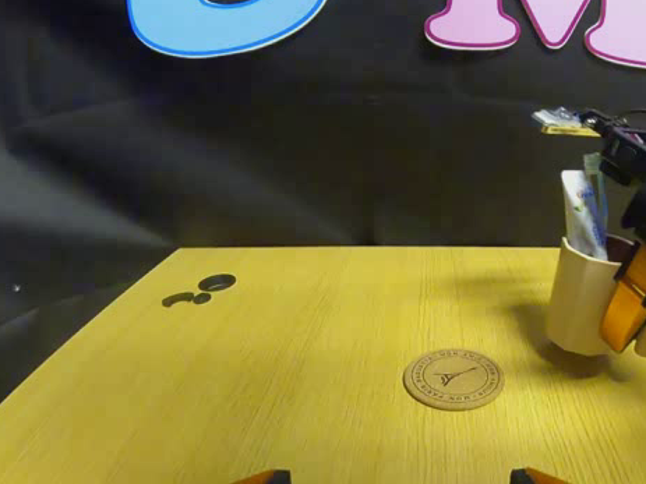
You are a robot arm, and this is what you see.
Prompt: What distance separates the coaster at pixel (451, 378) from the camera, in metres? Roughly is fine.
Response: ~0.35 metres

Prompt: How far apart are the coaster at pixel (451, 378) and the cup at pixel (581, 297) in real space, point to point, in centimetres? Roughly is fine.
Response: ~13 centimetres

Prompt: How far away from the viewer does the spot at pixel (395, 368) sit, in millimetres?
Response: ~372 millimetres

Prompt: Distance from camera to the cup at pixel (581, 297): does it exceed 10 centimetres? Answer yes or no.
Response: yes

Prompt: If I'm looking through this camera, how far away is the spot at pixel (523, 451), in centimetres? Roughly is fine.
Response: ~25 centimetres

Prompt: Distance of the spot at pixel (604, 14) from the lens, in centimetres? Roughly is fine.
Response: ~44 centimetres

